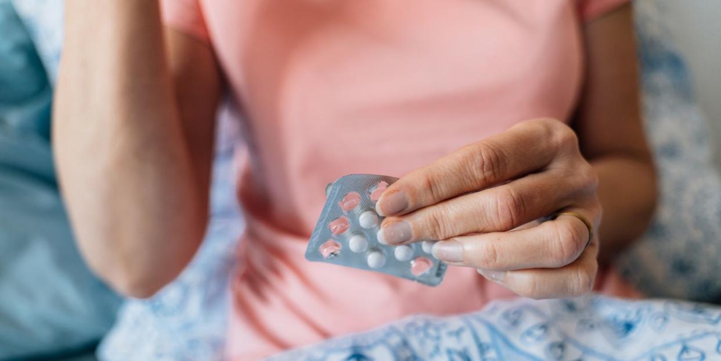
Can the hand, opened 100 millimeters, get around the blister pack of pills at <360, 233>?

yes

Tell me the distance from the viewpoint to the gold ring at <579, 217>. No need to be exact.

It's roughly 349 millimeters from the lens.

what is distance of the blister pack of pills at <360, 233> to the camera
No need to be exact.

Roughly 335 millimeters.

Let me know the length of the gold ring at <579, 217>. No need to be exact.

Around 18 millimeters long.

